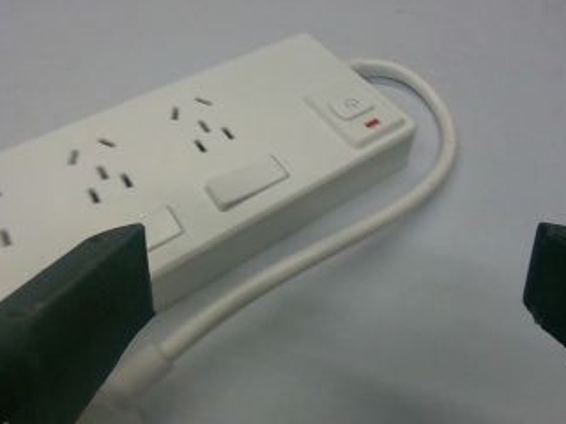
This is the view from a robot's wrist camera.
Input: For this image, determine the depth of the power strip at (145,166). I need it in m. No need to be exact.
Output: Its depth is about 0.15 m.
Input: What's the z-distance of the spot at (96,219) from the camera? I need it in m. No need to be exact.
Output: Looks like 0.14 m.
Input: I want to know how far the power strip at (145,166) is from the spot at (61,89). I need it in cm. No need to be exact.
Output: roughly 11 cm
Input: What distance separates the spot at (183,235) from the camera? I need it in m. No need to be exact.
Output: Estimated at 0.14 m.
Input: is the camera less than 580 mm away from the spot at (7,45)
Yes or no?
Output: yes
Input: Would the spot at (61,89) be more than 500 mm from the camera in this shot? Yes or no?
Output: no
